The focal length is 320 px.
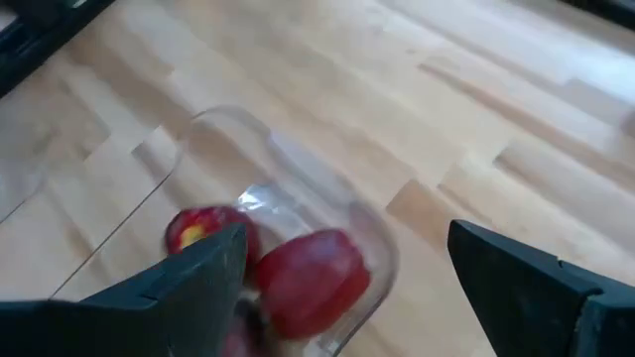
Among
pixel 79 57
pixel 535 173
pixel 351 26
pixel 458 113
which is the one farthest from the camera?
pixel 79 57

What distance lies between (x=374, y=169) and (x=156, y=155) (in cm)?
23.4

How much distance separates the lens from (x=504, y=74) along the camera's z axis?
304 millimetres

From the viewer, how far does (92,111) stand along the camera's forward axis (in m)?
0.384

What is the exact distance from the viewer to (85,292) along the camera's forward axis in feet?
1.011

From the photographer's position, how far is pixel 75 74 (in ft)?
1.349

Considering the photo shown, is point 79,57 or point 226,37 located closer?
point 226,37

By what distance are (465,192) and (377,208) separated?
0.076 m

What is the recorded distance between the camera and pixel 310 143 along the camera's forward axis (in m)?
0.318

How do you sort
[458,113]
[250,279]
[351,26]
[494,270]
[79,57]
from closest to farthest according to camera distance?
1. [494,270]
2. [250,279]
3. [458,113]
4. [351,26]
5. [79,57]

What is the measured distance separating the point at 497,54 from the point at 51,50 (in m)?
0.550

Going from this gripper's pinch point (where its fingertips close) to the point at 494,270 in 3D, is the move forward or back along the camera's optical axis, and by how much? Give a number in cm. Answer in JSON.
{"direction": "back", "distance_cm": 2.6}

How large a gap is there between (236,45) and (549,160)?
0.343 m

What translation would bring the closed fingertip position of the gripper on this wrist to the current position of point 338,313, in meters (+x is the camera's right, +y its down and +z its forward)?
(0.000, 0.072, 0.110)

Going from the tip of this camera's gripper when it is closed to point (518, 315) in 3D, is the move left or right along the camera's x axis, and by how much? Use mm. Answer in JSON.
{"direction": "right", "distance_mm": 35}

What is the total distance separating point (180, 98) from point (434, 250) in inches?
12.33

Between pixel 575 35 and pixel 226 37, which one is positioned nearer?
pixel 575 35

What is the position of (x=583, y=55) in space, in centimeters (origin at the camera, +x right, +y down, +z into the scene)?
(24.1, -11.7, 29.6)

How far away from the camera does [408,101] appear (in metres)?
0.313

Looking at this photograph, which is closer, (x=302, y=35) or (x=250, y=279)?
(x=250, y=279)

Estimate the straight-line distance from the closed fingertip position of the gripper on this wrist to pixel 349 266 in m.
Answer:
0.118

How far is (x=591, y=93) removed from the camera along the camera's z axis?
0.283 meters

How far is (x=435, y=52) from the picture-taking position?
0.326 m

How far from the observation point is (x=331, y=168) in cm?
30.5

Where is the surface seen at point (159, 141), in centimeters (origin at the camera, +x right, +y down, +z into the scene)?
(-18.1, -4.3, 35.2)

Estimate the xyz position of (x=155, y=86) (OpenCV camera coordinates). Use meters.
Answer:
(-0.200, -0.111, 0.379)
